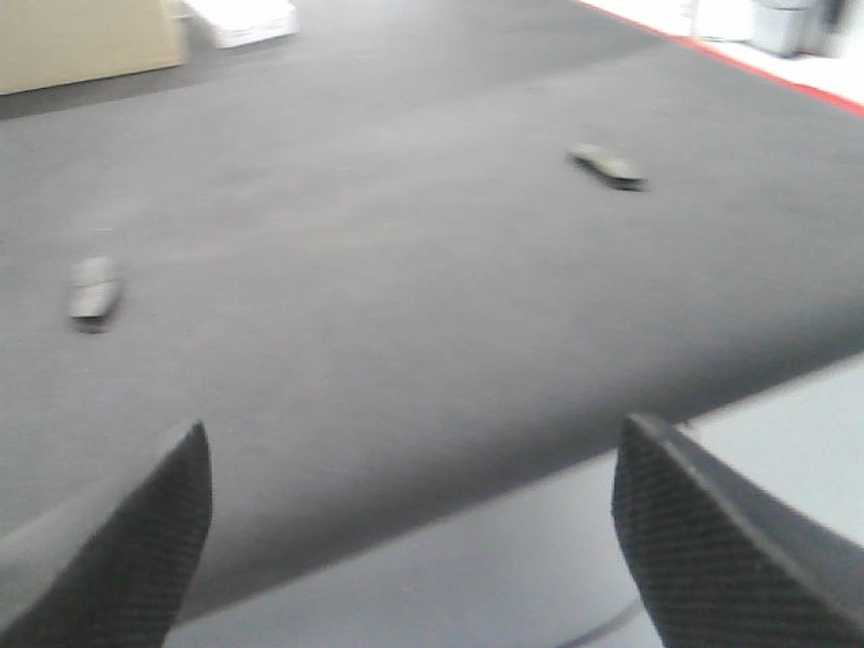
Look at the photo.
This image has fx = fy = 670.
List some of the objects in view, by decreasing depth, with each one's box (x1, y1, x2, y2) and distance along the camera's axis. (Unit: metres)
1. cardboard box: [0, 0, 185, 94], 1.102 m
2. small gray metallic object: [568, 143, 645, 190], 0.733 m
3. small gray metallic object: [69, 256, 122, 332], 0.635 m

